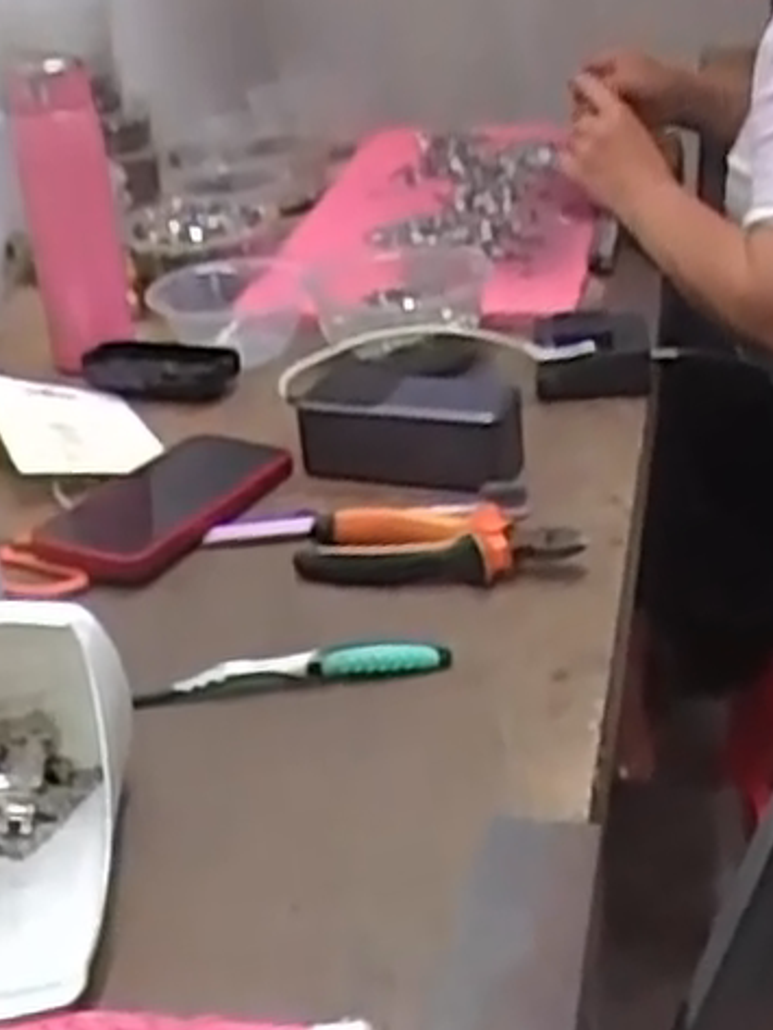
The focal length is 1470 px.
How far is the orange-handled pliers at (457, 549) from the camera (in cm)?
80.0
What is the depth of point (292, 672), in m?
0.697
